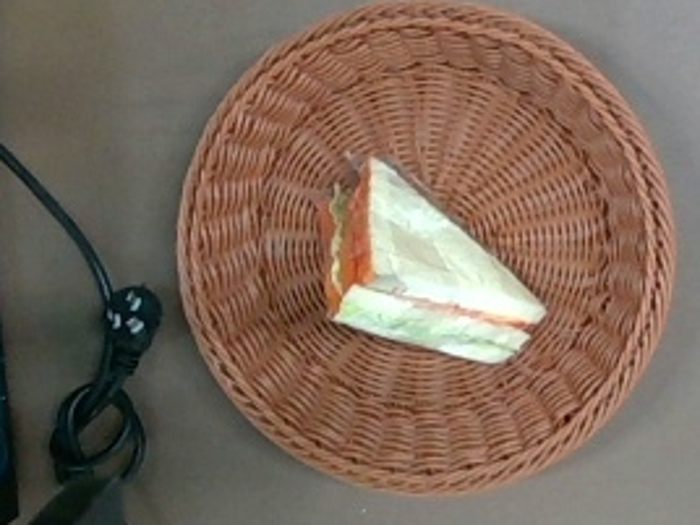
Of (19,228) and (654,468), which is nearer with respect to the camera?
(654,468)

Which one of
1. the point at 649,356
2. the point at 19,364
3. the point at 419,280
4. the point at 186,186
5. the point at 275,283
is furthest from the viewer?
the point at 19,364

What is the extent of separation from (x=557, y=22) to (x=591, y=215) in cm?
12.3

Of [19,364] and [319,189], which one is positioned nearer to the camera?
[319,189]

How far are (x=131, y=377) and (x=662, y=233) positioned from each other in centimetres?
35.8

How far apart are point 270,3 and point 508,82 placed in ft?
0.53

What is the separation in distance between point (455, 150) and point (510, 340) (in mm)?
121

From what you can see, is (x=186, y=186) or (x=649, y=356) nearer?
(x=649, y=356)

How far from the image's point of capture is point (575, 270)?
24.43 inches

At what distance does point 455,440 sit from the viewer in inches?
24.93

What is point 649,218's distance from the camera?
567 mm

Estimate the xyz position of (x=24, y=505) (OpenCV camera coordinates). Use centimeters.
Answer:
(-21.2, 16.0, 73.1)

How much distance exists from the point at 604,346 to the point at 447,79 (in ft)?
0.62

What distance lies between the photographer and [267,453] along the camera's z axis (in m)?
0.69

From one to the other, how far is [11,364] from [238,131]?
23.3cm

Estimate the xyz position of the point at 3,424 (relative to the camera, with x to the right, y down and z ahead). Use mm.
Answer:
(-217, 101, 698)

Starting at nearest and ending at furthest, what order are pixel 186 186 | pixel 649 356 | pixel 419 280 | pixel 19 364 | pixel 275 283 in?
pixel 419 280 → pixel 649 356 → pixel 186 186 → pixel 275 283 → pixel 19 364

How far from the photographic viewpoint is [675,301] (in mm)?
626

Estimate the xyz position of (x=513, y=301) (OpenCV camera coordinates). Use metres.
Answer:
(0.097, 0.023, 0.592)

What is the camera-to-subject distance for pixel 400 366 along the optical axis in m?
0.65

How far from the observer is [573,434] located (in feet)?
1.96

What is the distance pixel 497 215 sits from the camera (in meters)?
0.62

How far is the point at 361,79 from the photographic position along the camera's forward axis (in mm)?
623
